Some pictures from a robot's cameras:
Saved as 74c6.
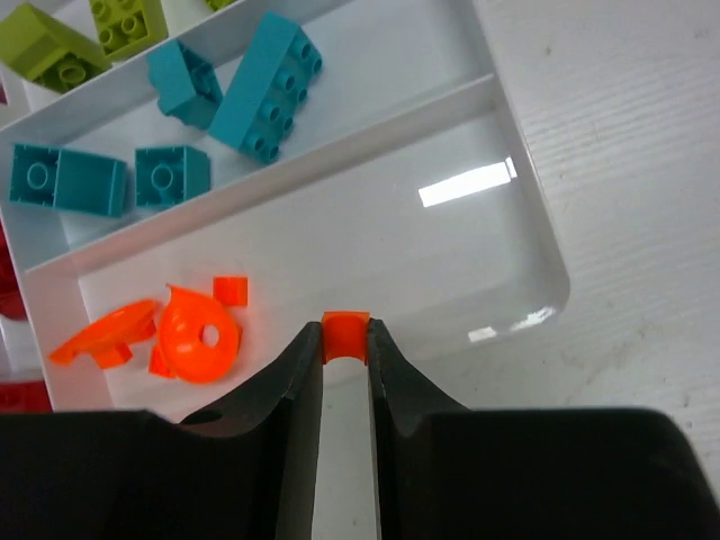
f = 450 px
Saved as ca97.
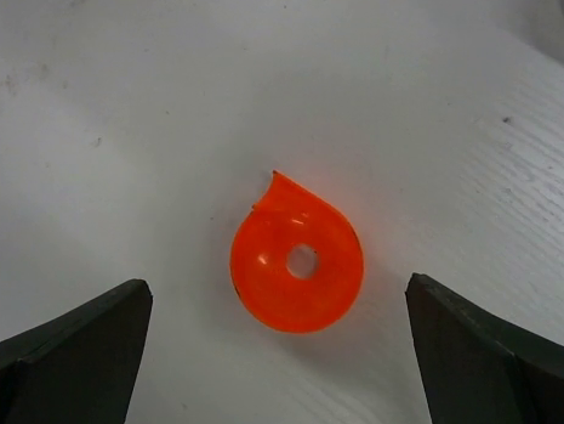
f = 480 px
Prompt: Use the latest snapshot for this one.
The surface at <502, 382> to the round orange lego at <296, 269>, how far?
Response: Approx. 0.104 m

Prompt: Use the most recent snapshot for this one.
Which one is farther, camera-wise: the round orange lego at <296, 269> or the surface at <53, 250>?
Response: The surface at <53, 250>

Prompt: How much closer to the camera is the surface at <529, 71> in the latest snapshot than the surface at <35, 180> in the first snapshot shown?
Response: 0.063 m

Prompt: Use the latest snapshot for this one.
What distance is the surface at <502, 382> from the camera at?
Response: Approx. 0.080 m

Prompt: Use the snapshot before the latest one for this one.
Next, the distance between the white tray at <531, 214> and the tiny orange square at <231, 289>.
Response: Approx. 0.156 m

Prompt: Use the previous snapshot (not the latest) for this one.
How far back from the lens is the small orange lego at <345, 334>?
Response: Approx. 0.146 m

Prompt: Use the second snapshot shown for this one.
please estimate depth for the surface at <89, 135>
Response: Approx. 0.210 m

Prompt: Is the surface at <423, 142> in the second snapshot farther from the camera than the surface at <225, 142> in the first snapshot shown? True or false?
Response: False

